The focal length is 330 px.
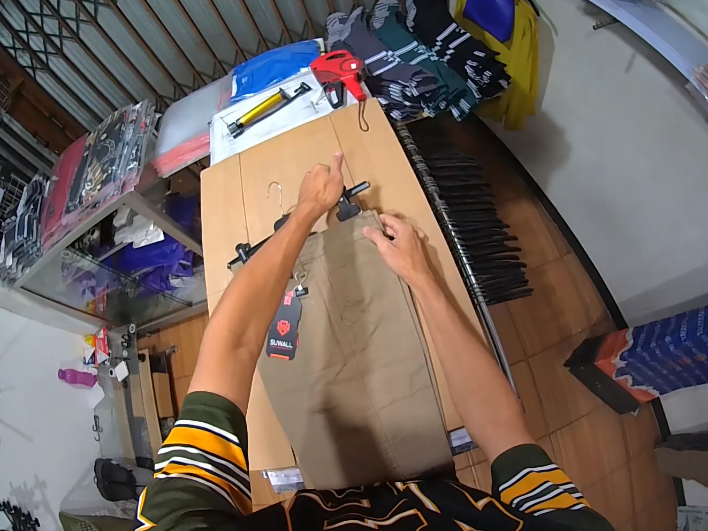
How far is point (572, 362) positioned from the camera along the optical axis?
4.058ft

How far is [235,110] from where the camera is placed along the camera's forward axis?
0.827m

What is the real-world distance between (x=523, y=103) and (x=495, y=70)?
0.610m

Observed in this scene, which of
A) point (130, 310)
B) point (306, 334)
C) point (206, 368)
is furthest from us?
point (130, 310)

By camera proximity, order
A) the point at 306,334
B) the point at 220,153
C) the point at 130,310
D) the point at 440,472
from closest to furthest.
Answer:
1. the point at 440,472
2. the point at 306,334
3. the point at 220,153
4. the point at 130,310

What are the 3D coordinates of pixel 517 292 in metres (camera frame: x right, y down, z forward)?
(0.442, 0.076, 0.811)

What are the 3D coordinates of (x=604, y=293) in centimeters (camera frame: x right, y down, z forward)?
(124.9, 15.1, 128.7)

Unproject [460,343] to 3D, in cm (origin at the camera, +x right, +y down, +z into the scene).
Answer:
(14.6, 10.7, 42.5)

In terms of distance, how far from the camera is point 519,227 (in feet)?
4.990

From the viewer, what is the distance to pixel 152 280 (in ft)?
4.490

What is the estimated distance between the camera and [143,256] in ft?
4.062

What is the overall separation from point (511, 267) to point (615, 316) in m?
0.945

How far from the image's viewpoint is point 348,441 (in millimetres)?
486

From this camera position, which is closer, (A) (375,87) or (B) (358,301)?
(B) (358,301)

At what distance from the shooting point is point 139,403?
1335mm

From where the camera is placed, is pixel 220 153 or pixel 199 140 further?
pixel 199 140

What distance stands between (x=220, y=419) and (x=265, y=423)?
0.334 metres

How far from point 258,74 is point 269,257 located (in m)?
0.849

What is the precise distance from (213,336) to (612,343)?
1.397 metres

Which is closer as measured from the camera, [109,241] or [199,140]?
[199,140]

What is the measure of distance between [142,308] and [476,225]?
6.038ft

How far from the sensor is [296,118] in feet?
2.639

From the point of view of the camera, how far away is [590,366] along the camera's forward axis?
1.152 meters
